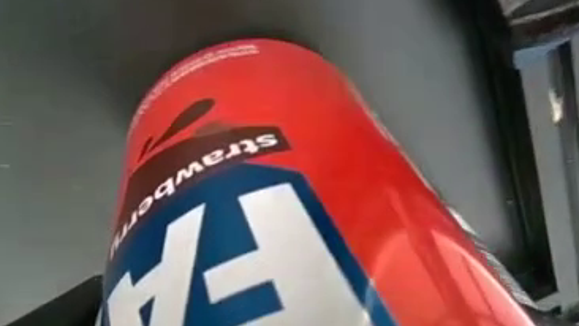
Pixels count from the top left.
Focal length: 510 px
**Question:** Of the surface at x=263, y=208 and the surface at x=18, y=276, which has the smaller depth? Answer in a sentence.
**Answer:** That would be the surface at x=263, y=208.

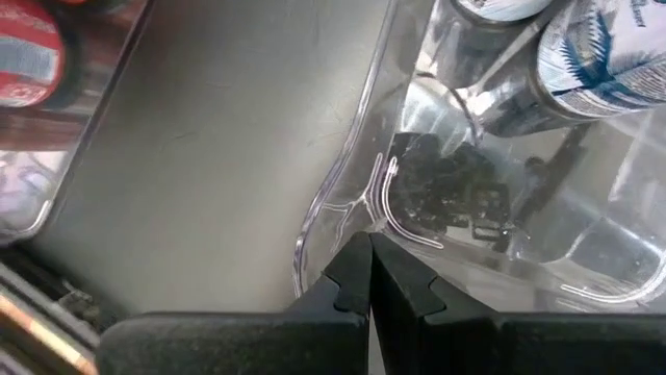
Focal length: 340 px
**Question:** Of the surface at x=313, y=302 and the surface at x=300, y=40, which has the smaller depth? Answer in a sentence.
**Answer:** That would be the surface at x=313, y=302.

